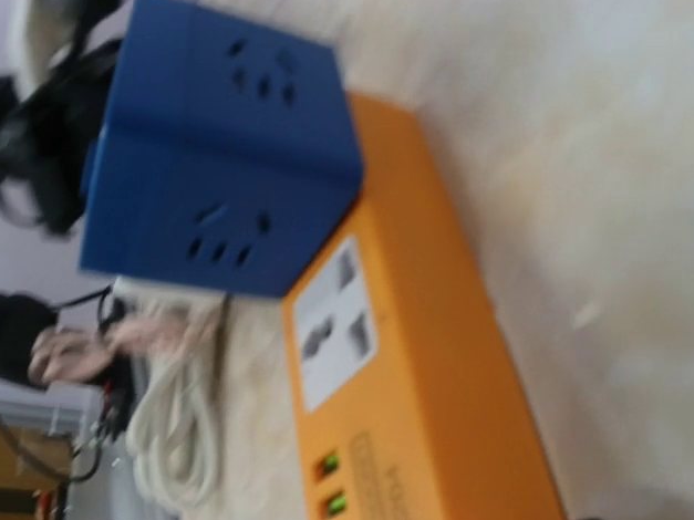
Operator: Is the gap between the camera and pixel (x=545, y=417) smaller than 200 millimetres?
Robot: yes
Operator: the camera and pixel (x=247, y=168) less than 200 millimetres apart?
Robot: yes
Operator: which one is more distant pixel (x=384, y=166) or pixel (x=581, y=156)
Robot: pixel (x=384, y=166)
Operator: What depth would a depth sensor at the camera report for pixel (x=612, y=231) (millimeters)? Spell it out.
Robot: one hundred nine millimetres
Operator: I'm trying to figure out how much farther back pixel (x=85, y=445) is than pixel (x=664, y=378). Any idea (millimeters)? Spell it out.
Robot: six hundred sixty millimetres
